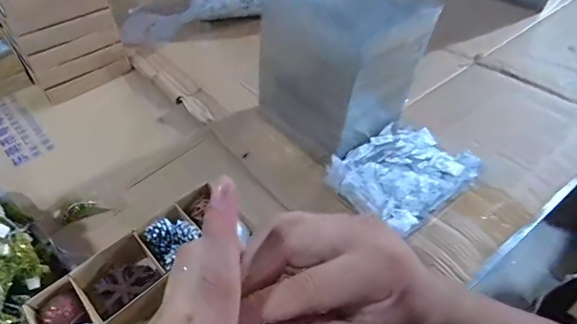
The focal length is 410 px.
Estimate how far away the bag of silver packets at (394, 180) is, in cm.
67.6
